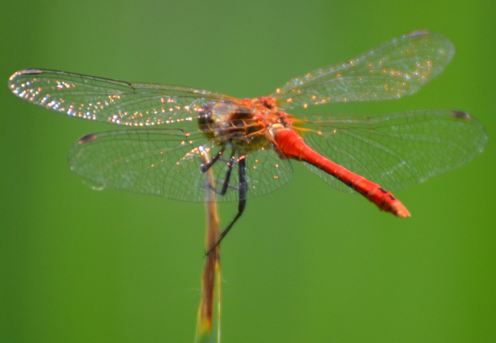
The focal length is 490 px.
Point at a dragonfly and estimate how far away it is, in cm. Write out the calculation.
Pixel: (265, 131)
Endpoints: (19, 96), (480, 124)
Size in pixels = sqrt((480 - 19)^2 + (124 - 96)^2) = 462 px
Actual size ≈ 5.4 cm
Depth = focal length * actual size / size in pixels = 490 * 5.4 / 462 = 5.7 cm
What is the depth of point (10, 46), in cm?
6.9
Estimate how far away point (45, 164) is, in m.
0.069
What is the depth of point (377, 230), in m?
0.071
